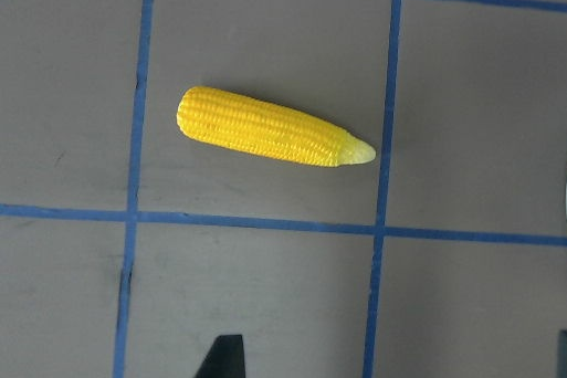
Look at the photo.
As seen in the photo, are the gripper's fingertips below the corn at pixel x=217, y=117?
Yes.
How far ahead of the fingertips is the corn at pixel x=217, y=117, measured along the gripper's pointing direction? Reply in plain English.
About 12.0 inches.
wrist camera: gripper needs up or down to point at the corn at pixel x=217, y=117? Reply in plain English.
Should be up.
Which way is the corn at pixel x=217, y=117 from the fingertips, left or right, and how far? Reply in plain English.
Probably 5.4 inches left.
